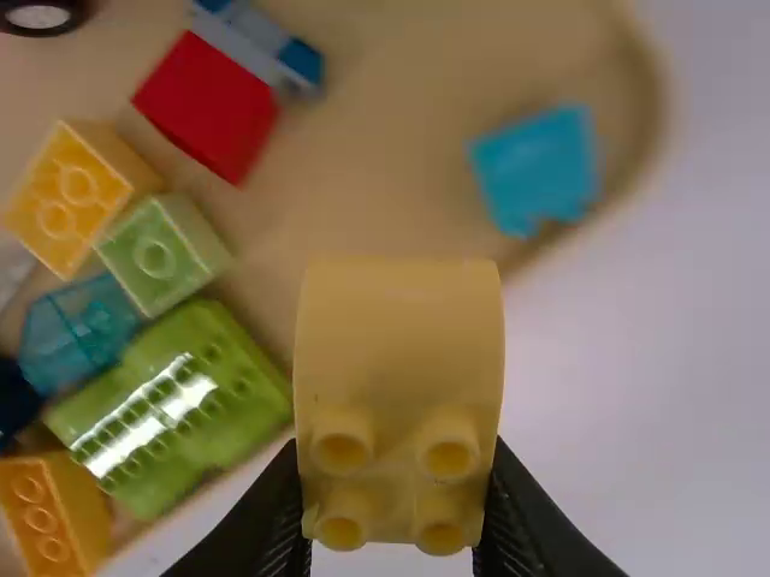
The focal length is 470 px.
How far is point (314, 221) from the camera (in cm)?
17.0
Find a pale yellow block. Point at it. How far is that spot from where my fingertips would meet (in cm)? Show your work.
Where the fingertips would meet: at (397, 463), depth ≈ 9.5 cm
Pale yellow block: at (400, 391), depth ≈ 7.6 cm
Ahead = object depth − fingertip depth = 7.6 − 9.5 = -1.9 cm
Right of the fingertips ≈ 0.0 cm
Down from the fingertips ≈ -1.9 cm
Distance = √(ahead² + right² + down²) = √((-1.9)² + 0.0² + (-1.9)²) = 2.7 cm
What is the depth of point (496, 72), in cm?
14.7
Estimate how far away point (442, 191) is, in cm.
16.0
